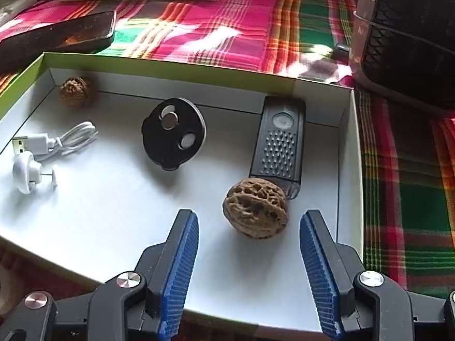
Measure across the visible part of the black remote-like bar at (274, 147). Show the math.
True size ~ 2.6 cm
Endpoints: (255, 145), (302, 150)
Size in pixels = sqrt((302 - 255)**2 + (150 - 145)**2) = 47 px
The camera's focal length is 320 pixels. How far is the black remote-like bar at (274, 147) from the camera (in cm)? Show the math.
Distance = focal length * true size / size in pixels = 320 * 2.6 / 47 = 17.7 cm
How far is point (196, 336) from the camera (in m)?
0.125
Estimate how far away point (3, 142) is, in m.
0.188
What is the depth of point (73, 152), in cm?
19.3
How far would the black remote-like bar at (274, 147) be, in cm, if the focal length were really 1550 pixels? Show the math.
Distance = focal length * true size / size in pixels = 1550 * 2.6 / 47 = 85.7 cm
